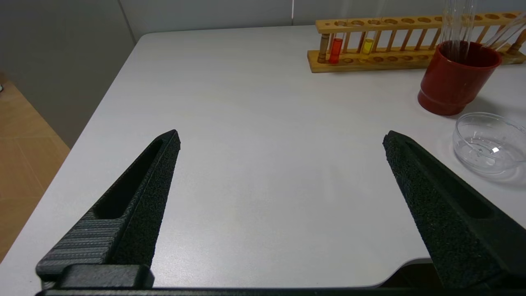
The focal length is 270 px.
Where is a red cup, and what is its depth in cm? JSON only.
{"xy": [453, 80], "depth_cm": 37.2}
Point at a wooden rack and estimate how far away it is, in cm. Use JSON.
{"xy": [389, 58], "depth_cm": 50.6}
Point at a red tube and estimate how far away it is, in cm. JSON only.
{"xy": [337, 43], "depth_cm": 48.6}
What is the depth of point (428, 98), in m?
0.412
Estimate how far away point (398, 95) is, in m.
0.448
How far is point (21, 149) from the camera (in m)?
1.645
